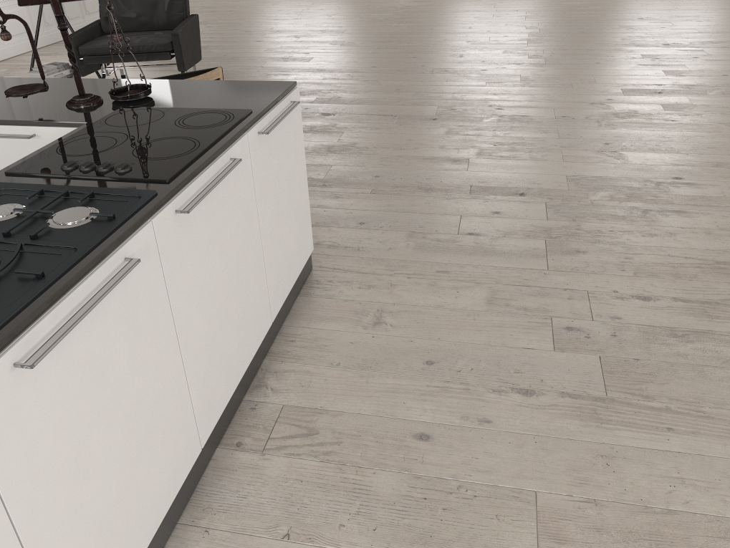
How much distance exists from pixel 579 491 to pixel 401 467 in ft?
1.69

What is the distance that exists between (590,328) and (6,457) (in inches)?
80.4

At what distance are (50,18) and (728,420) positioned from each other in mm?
8709

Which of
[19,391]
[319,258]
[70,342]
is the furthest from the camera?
[319,258]

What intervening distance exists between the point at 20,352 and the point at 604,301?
2.21m

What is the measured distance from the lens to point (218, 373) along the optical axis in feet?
6.53

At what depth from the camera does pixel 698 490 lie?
1856 mm

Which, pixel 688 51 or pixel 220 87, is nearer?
pixel 220 87

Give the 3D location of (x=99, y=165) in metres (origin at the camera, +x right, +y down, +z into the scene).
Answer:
(-0.74, -0.30, 1.76)

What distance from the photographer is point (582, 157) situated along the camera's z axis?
3998 mm

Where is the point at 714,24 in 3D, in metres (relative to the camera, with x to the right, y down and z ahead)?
(4.21, -2.99, 7.40)

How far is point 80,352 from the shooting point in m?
1.31

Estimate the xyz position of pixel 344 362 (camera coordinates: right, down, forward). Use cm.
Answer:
(-7, 33, 239)

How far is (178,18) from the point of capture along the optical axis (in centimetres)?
584

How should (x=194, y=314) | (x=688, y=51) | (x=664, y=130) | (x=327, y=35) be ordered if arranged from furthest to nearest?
1. (x=327, y=35)
2. (x=688, y=51)
3. (x=664, y=130)
4. (x=194, y=314)

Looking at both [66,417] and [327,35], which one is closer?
[66,417]

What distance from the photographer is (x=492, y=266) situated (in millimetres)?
2929

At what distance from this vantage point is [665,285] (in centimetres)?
274

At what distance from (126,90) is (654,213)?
264 centimetres

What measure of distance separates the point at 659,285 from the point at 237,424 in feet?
6.06

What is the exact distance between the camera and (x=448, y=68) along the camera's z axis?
611 centimetres

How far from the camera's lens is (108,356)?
1.40 metres

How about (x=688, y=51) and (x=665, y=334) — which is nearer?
(x=665, y=334)
